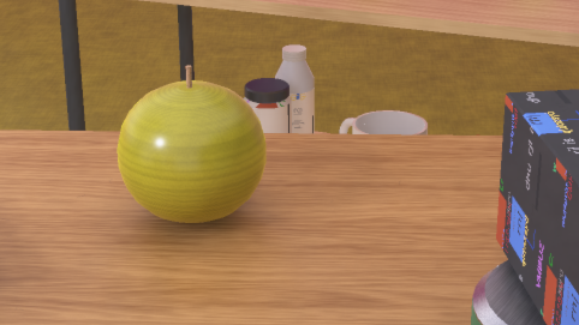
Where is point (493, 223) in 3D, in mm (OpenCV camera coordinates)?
(93, 28, 572)

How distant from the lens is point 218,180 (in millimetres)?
541

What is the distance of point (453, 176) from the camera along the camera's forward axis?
0.62 m

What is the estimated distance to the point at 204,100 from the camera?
0.55m

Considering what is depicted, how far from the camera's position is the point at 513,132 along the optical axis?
1.471 feet

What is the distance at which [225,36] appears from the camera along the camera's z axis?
290.8 centimetres

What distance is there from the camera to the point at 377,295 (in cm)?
51.1

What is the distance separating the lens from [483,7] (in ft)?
4.06

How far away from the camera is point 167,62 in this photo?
2.74 m

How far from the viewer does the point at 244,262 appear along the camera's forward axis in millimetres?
538
